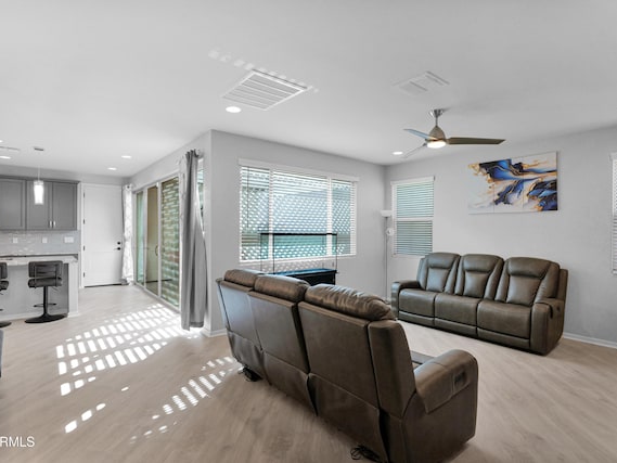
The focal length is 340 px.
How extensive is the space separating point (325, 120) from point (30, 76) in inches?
109

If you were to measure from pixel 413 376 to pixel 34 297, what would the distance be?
5834 millimetres

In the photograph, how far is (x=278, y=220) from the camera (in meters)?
5.06

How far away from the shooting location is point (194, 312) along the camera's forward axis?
4.43m

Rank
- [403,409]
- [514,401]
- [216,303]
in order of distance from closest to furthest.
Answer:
[403,409], [514,401], [216,303]

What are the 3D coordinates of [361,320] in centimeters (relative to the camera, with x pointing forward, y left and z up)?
(177, -28, -47)

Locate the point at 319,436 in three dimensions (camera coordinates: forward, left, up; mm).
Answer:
(2251, -71, -1370)

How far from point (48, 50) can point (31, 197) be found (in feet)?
19.0

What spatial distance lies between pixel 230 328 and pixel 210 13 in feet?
7.97

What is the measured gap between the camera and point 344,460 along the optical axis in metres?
2.02

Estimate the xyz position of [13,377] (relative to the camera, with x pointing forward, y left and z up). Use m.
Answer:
(3.07, 2.73, -1.35)

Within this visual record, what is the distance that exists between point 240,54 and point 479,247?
449 cm

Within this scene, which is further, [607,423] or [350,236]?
[350,236]

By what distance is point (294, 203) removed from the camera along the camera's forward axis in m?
5.27

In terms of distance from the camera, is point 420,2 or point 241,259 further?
point 241,259

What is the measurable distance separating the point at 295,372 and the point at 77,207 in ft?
23.7

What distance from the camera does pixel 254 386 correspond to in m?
2.97

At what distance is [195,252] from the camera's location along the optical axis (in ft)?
14.3

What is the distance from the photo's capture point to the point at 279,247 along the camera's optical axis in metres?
5.06

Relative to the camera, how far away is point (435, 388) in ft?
6.01

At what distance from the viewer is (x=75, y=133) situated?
4.46m

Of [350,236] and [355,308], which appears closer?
[355,308]

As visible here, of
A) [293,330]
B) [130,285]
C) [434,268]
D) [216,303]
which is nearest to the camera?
[293,330]
